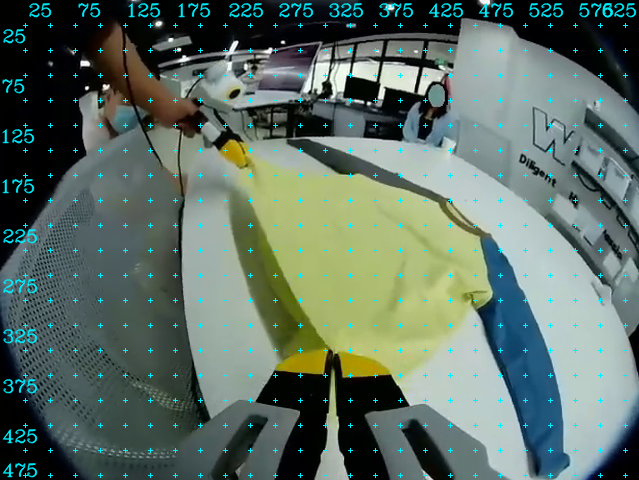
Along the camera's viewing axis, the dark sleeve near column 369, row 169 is 489 millimeters out.
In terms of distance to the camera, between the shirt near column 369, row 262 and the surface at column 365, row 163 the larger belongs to the surface at column 365, row 163.
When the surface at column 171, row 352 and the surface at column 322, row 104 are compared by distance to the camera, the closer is the surface at column 171, row 352.
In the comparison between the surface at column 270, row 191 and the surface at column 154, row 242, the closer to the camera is the surface at column 154, row 242.
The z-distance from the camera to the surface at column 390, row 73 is 3137 millimeters.
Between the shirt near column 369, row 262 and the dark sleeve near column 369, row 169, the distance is 318 millimeters.
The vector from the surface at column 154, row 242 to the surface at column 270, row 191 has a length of 194 millimeters.
